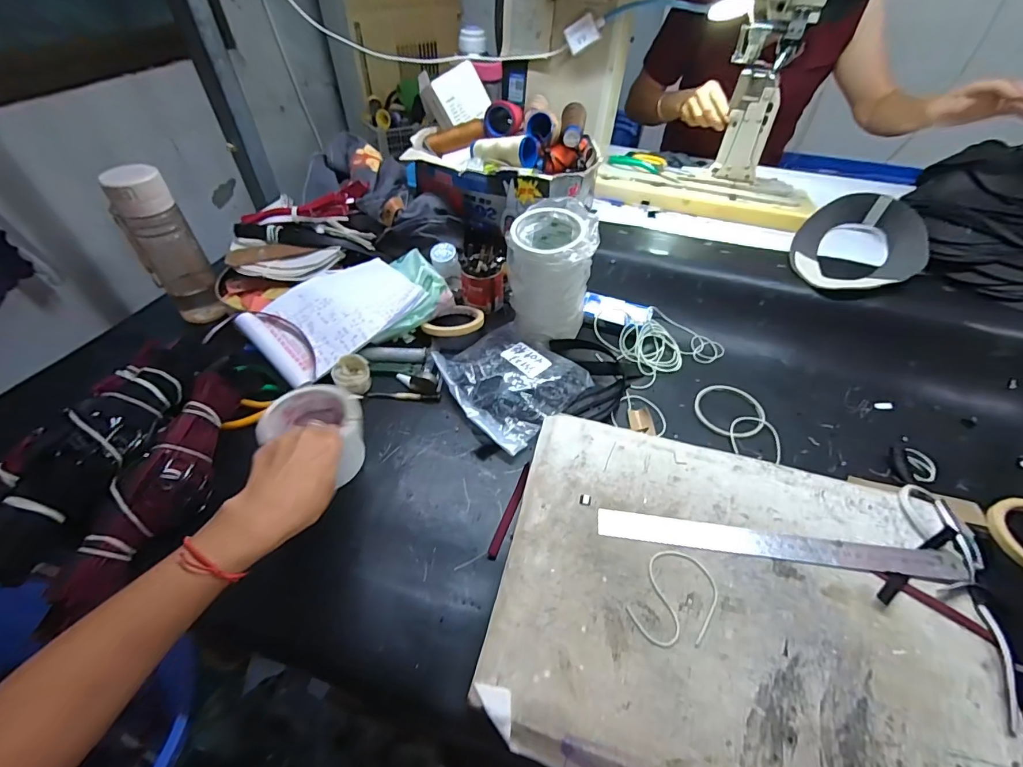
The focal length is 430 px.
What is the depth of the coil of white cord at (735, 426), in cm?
55.6
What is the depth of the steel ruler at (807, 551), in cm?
41.2
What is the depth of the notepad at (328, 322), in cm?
60.6
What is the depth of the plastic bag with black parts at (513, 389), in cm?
56.8
